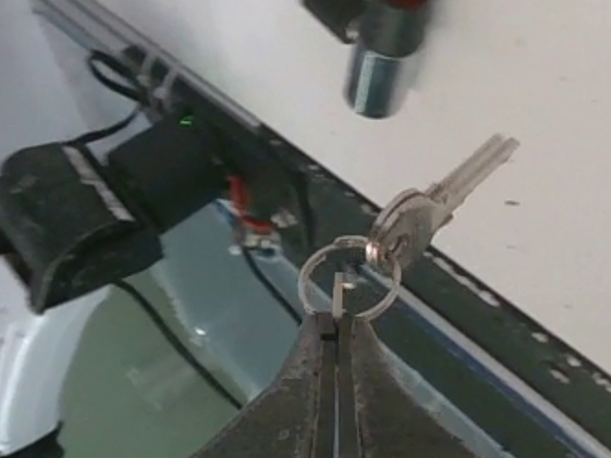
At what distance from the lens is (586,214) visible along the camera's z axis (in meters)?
0.27

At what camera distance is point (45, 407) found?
58.0 centimetres

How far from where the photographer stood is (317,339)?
127mm

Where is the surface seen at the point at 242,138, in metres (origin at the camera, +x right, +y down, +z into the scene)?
(-0.037, -0.054, 0.476)

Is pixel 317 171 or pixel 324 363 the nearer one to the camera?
pixel 324 363

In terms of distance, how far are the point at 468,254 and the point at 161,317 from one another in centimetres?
72.8

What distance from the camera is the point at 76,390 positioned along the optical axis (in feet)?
3.21

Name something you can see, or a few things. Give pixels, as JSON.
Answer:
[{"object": "thin metal key ring", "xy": [348, 276]}]

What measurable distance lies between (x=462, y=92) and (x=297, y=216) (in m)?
0.20

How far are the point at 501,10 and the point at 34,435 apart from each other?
48.9 centimetres

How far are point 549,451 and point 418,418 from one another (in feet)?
1.06

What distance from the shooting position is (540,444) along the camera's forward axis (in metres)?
0.39

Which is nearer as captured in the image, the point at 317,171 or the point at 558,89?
the point at 558,89

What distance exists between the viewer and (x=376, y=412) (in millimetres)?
95

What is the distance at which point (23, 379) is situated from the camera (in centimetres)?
54.0

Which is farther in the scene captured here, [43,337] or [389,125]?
[43,337]

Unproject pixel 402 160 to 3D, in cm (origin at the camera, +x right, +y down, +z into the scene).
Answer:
(4.3, -3.0, 35.3)

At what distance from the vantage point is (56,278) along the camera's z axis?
45.1 centimetres
